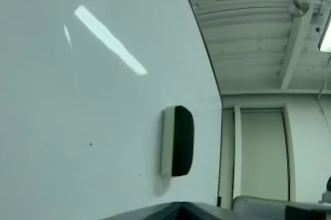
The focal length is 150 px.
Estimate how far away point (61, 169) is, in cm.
9.0
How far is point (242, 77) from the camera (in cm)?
200.3
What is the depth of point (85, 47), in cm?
10.5
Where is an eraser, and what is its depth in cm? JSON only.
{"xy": [178, 141], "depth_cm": 21.5}
